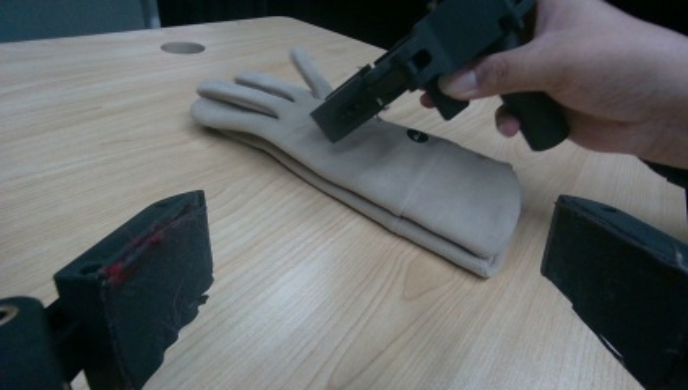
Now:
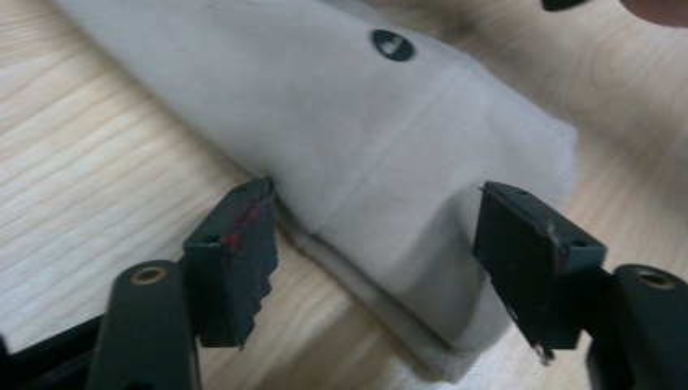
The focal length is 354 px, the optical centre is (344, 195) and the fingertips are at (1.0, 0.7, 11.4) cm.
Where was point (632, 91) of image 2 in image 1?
[544, 159]
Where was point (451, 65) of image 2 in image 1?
[445, 142]
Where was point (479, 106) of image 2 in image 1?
[462, 156]
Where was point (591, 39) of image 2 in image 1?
[511, 141]
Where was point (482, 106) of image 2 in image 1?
[463, 156]
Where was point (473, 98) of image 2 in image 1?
[457, 153]
